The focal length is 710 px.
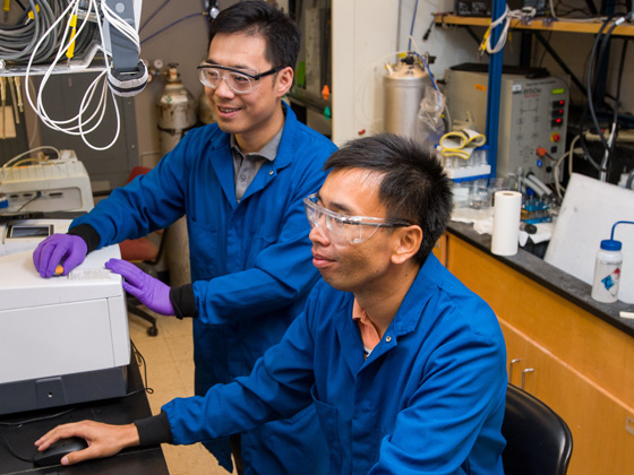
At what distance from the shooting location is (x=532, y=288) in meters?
2.33

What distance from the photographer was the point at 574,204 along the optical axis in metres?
2.34

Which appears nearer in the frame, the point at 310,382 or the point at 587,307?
the point at 310,382

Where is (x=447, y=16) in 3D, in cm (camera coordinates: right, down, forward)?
(53, -90, 294)

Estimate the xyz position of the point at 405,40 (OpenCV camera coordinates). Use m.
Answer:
(0.37, -0.83, 3.03)

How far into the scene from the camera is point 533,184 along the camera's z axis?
2.81 meters

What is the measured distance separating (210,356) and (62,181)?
42.2 inches

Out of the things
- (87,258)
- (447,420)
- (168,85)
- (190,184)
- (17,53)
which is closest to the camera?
(447,420)

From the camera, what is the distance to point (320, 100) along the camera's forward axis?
326 cm

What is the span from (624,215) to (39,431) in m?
1.71

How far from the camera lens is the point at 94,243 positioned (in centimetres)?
164

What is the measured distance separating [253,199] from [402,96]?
1.33 metres

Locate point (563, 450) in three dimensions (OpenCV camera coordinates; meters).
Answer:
(0.42, 0.36, 1.24)

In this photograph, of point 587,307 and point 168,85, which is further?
point 168,85

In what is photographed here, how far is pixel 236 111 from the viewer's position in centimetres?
168

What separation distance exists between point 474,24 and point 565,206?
0.86 m

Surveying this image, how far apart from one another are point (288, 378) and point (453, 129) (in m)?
1.86

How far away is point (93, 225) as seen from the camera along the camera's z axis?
169cm

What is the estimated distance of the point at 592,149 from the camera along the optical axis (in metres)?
2.90

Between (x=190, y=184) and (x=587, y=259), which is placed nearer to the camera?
(x=190, y=184)

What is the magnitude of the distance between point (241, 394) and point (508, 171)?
178 centimetres

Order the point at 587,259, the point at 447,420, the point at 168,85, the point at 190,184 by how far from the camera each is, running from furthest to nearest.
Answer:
the point at 168,85
the point at 587,259
the point at 190,184
the point at 447,420

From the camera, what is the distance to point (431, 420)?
1.09 meters
